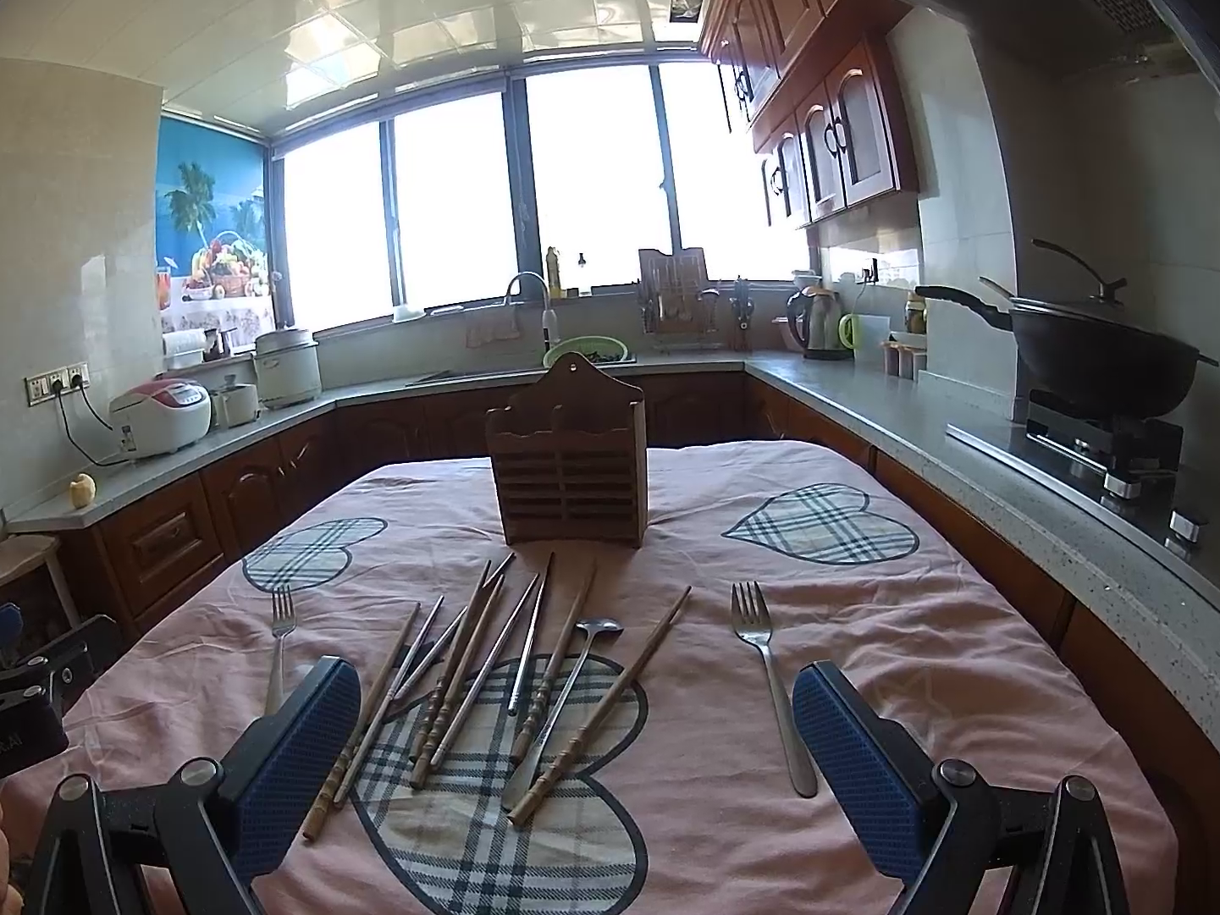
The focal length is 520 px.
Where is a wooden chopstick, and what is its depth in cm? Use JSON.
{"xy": [626, 680], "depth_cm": 29.4}
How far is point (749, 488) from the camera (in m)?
0.569
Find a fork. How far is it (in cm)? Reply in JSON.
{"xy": [753, 623], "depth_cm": 33.2}
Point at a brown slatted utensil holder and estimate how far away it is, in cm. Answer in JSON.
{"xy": [569, 439], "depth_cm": 45.7}
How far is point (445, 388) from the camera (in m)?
1.580
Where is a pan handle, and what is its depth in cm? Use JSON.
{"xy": [1001, 321], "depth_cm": 51.3}
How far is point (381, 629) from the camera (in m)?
0.374
